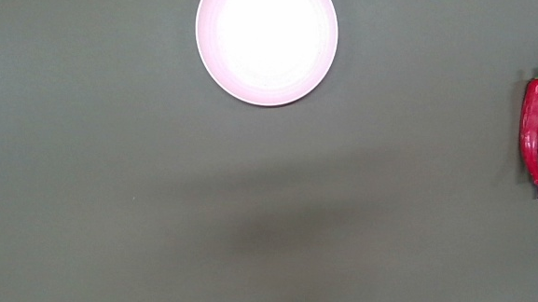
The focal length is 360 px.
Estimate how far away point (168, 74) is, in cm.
52.6
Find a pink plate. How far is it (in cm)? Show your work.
Pixel: (265, 16)
Endpoints: (196, 30), (337, 30)
Apparent span = 337 - 196 = 141 px
Physical span ≈ 19.7 cm
Depth = focal length · physical span / apparent span = 360 · 19.7 / 141 = 50.3 cm
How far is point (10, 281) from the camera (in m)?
0.59
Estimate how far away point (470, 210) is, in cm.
59.9
